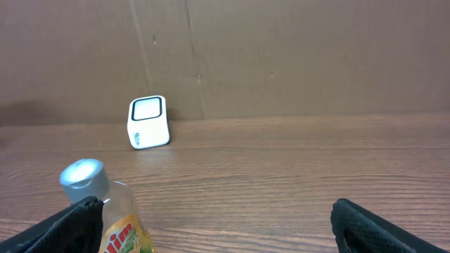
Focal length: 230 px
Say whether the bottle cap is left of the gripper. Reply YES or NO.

YES.

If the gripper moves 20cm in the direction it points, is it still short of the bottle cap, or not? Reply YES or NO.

NO.

